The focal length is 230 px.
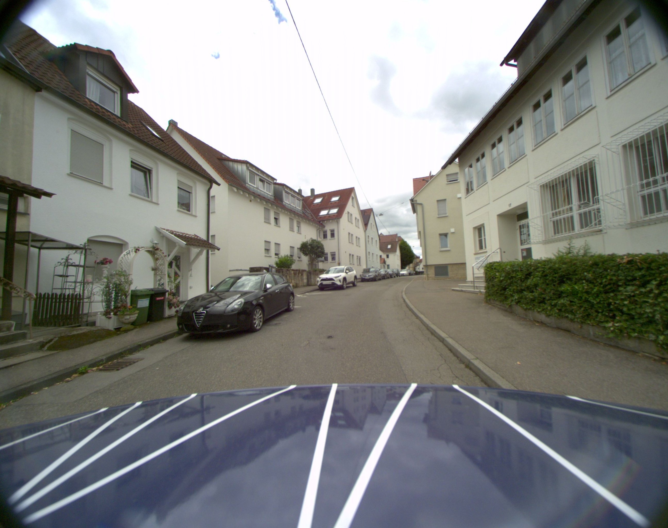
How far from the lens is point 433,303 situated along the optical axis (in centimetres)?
869

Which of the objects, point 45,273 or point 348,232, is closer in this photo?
point 45,273

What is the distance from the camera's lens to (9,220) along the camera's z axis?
5193 mm

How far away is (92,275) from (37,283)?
1.23 m

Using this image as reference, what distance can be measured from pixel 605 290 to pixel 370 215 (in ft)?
126

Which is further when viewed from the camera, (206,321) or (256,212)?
(256,212)

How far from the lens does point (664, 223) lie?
16.9ft

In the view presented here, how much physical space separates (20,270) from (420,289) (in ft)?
50.1

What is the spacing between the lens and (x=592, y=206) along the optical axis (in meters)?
6.68

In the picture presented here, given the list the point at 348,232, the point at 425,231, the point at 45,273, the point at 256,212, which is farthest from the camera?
the point at 348,232

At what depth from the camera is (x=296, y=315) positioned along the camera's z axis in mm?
8225

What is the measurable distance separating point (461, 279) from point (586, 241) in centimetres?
1320

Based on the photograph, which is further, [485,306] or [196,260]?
[196,260]

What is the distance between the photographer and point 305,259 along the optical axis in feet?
80.4

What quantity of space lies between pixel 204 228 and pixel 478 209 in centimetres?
1353

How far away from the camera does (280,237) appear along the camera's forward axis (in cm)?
2071

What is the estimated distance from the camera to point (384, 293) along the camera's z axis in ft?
45.0

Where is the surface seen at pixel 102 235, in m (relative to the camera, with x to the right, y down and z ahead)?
(-6.93, -0.92, 6.99)

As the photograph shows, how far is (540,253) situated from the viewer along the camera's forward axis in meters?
8.32

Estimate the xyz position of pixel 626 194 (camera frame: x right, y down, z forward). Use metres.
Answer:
(6.49, -1.60, 5.23)

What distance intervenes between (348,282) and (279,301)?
9.79m

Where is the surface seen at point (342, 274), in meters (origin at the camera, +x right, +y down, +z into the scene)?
(0.53, 0.58, 17.22)

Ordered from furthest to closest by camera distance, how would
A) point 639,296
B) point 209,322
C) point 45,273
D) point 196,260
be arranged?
1. point 196,260
2. point 45,273
3. point 209,322
4. point 639,296
